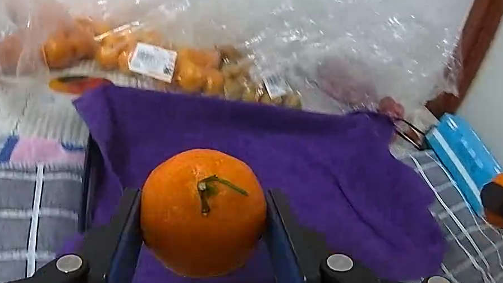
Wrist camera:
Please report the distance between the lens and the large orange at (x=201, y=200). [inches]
3.9 in
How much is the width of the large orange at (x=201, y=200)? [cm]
3.9 cm
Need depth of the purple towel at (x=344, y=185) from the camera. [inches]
13.6 in
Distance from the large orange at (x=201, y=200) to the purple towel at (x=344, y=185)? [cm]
29.5 cm
